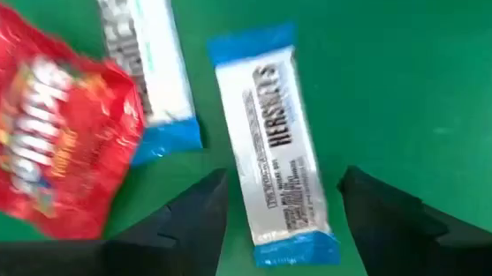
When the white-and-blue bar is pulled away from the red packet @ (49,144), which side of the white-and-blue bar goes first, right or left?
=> right
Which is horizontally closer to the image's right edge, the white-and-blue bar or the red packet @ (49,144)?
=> the white-and-blue bar
